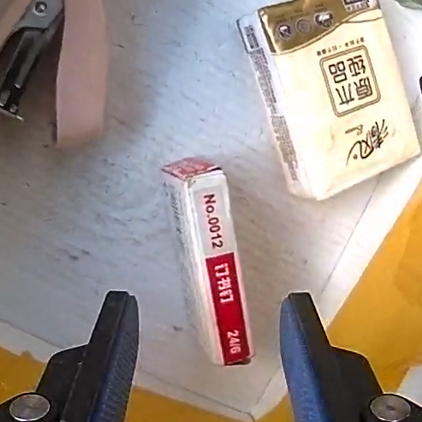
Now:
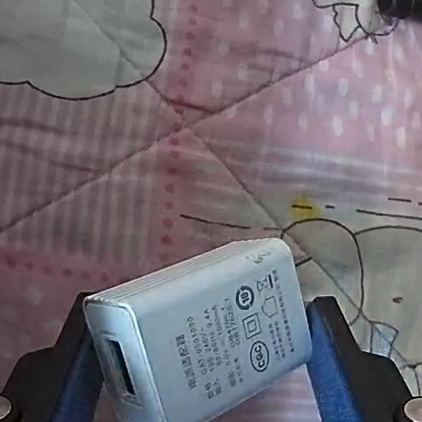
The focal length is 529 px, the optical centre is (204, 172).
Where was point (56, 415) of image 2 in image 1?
on the gripper
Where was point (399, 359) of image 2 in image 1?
out of view
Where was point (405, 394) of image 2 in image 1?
on the gripper
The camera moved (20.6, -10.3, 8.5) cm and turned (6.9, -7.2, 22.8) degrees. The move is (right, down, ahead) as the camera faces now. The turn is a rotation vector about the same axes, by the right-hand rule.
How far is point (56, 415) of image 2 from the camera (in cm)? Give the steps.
Match in image 1: it moves with the camera, so can't triangulate
Depth ≈ 7.7 cm
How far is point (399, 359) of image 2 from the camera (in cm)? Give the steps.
Match in image 1: out of view, so can't triangulate
Depth ≈ 16.1 cm
